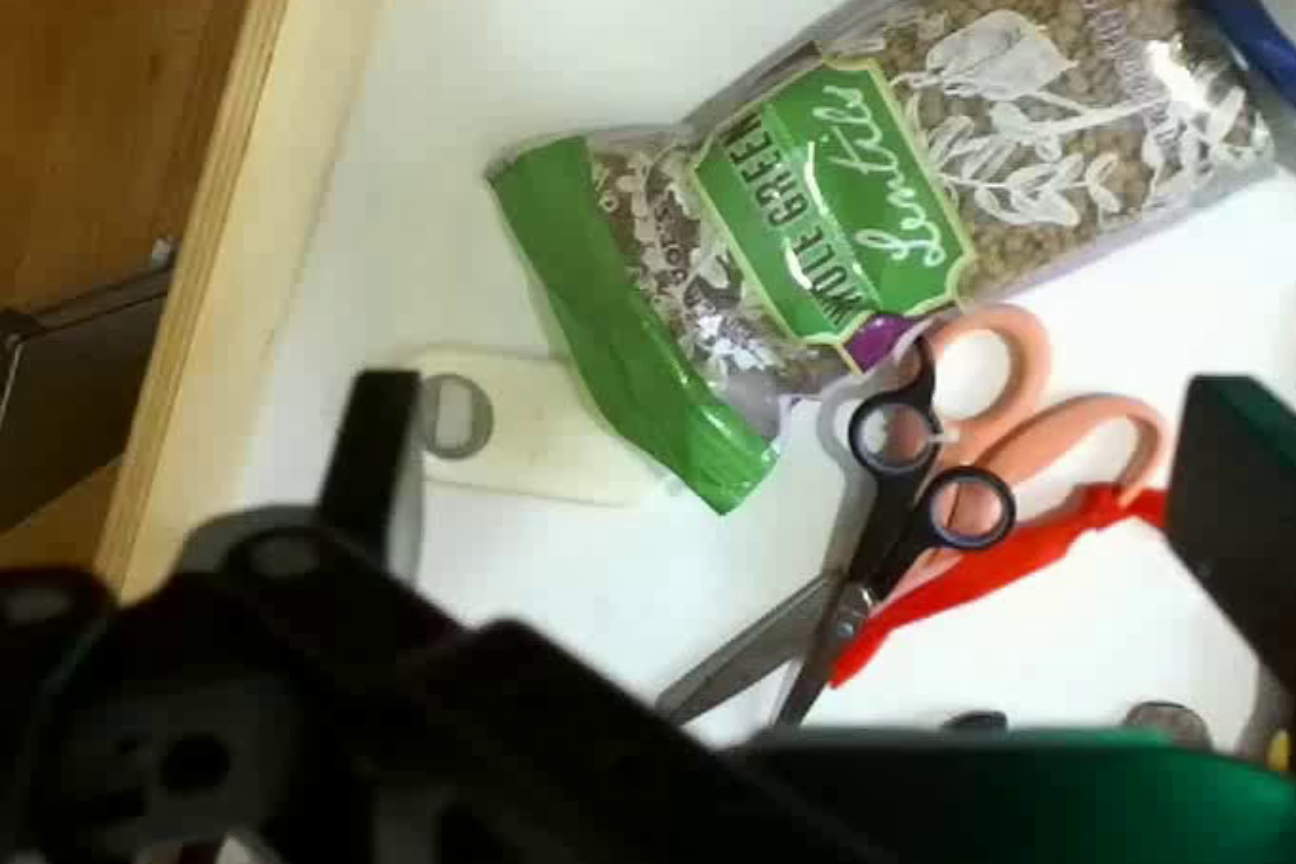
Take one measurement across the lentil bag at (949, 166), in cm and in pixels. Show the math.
Physical size: about 21.1 cm
Edges: (570, 356), (1217, 33)
Apparent size = sqrt((1217 - 570)^2 + (356 - 33)^2) = 723 px
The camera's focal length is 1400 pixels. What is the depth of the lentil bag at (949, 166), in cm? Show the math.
Distance from the camera = focal length * physical size / apparent size = 1400 * 21.1 / 723 = 40.9 cm
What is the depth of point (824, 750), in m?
0.097
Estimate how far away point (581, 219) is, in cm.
44.0
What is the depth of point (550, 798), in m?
0.082
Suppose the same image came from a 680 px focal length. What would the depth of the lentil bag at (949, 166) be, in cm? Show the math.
Distance from the camera = focal length * physical size / apparent size = 680 * 21.1 / 723 = 19.8 cm
